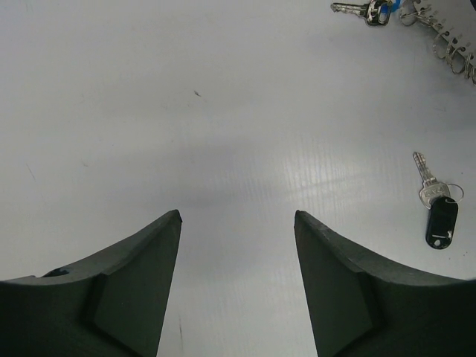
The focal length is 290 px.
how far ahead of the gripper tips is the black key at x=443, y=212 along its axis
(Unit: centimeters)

6 centimeters.

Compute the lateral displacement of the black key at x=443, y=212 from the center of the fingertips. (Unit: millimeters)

183 millimeters to the right.

